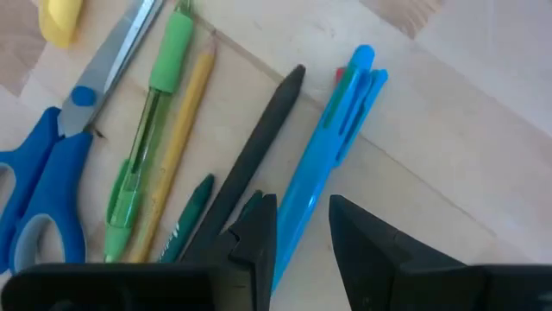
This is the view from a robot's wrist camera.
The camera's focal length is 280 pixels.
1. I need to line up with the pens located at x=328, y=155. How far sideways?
Right 1.1 centimeters.
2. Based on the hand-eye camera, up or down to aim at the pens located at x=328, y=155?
Up.
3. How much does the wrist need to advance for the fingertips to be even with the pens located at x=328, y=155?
1.4 centimeters.
